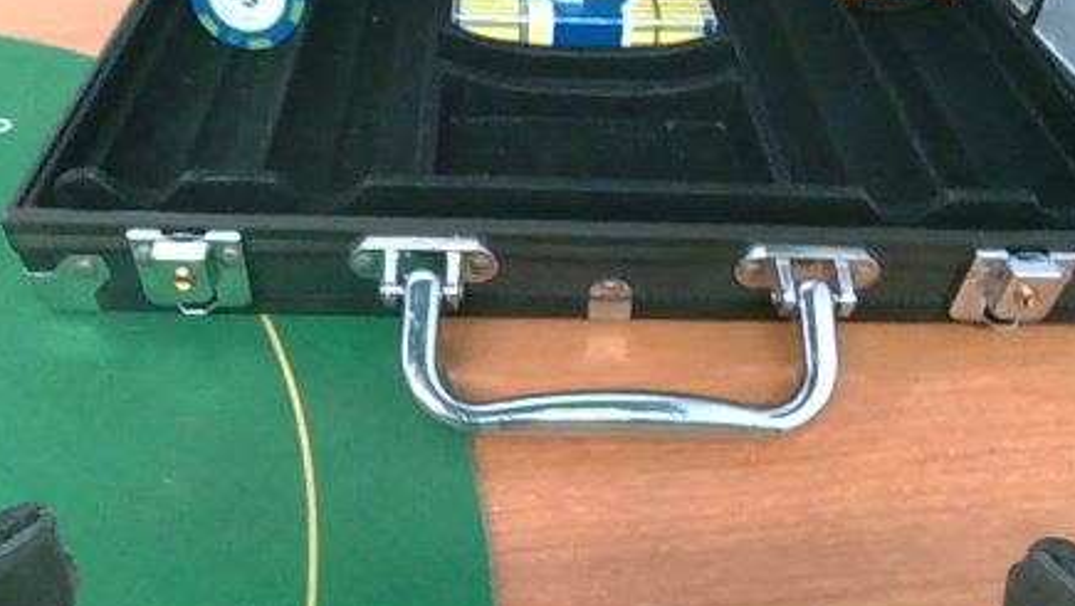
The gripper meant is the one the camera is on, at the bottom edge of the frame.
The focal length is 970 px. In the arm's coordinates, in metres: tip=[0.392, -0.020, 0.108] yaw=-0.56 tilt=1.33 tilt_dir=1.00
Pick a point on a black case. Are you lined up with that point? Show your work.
Black case: pixel (606, 258)
Going straight down, the gripper lands: below the image
Gap right in the image ≈ 0.018 m
Gap up in the image ≈ 0.132 m
Image right, in the arm's axes = (cos(yaw), sin(yaw)) = (cos(-0.56), sin(-0.56)) = (0.847, -0.531)
Image up, in the arm's axes = (-sin(yaw), cos(yaw)) = (0.531, 0.847)
Move = gap right * image right + gap up * image up = 0.018 * (0.847, -0.531) + 0.132 * (0.531, 0.847) = (0.085, 0.102) m
New position = tip + move = (0.392, -0.020) + (0.085, 0.102) = (0.477, 0.082) m
Length of the move = sqrt(0.085^2 + 0.102^2) = 0.133 m
Lined up (within 0.02 m)? 0.133 >= 0.02, so no
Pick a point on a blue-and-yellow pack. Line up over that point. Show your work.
Blue-and-yellow pack: pixel (586, 30)
Going straight down, the gripper lands: below the image
Gap right in the image ≈ 0.016 m
Gap up in the image ≈ 0.250 m
Image right, in the arm's axes = (cos(yaw), sin(yaw)) = (cos(-0.56), sin(-0.56)) = (0.847, -0.531)
Image up, in the arm's axes = (-sin(yaw), cos(yaw)) = (0.531, 0.847)
Move = gap right * image right + gap up * image up = 0.016 * (0.847, -0.531) + 0.250 * (0.531, 0.847) = (0.146, 0.203) m
New position = tip + move = (0.392, -0.020) + (0.146, 0.203) = (0.538, 0.183) m
Length of the move = sqrt(0.146^2 + 0.203^2) = 0.250 m
Lined up already (within 0.02 m)? 0.250 >= 0.02, so no
